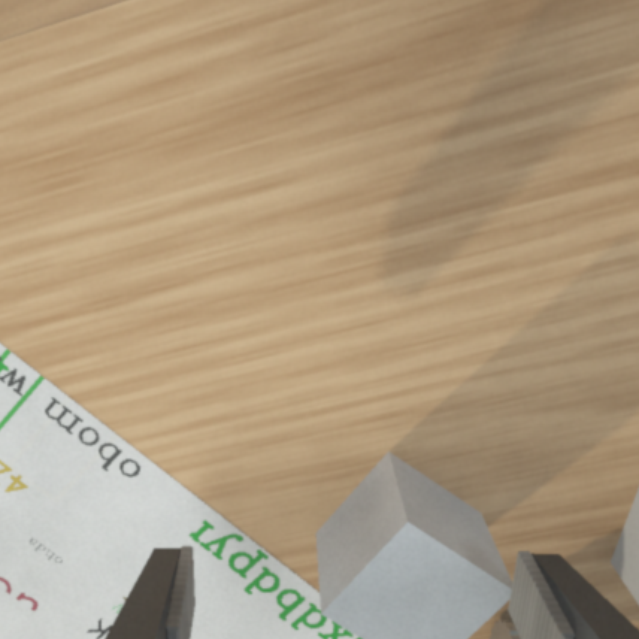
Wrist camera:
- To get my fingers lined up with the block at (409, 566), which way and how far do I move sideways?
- right 1.1 centimetres
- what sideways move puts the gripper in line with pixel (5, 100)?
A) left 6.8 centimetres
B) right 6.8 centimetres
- A
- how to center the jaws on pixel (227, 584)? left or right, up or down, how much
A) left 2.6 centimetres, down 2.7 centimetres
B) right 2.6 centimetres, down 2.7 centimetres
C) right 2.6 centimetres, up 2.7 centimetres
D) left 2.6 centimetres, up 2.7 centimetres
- A
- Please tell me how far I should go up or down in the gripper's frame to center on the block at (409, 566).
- up 0.1 centimetres
